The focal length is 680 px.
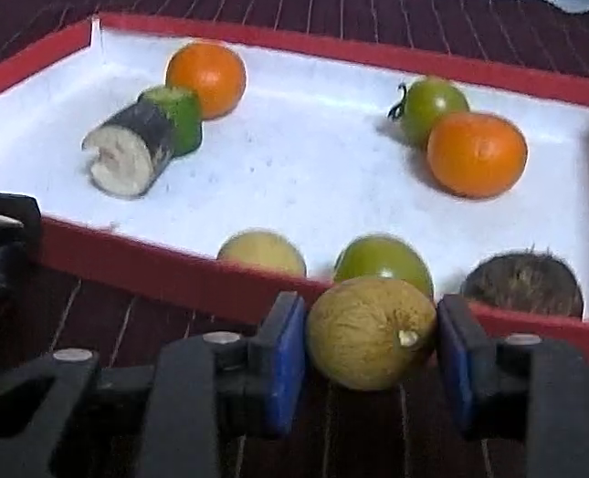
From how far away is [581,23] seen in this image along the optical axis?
50.6 centimetres

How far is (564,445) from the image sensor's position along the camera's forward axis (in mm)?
68

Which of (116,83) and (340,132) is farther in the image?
(116,83)

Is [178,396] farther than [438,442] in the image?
No

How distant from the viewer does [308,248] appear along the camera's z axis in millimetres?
271

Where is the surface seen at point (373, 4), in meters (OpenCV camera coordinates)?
(0.063, -0.190, 0.526)

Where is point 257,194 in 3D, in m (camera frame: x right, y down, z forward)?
(-0.017, -0.020, 0.303)

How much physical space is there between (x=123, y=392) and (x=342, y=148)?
256 mm

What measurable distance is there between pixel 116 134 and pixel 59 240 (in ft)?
0.215

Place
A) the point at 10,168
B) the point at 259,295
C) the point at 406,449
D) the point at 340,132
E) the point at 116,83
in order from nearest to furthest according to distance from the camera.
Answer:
the point at 406,449
the point at 259,295
the point at 10,168
the point at 340,132
the point at 116,83

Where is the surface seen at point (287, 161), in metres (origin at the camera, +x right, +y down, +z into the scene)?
(-0.004, -0.037, 0.324)

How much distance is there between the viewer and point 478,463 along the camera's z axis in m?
0.188

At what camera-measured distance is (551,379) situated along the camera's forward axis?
0.083m

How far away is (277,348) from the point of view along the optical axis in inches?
4.21

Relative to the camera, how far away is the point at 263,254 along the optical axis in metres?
0.230

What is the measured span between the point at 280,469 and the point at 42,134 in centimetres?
23.5

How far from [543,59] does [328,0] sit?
0.620 ft

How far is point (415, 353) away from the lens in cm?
13.2

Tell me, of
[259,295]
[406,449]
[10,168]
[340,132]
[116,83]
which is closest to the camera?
[406,449]

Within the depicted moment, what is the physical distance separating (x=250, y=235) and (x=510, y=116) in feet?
0.599

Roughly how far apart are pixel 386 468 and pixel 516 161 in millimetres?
154

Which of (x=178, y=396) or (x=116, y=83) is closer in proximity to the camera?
(x=178, y=396)

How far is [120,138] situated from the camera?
285 mm
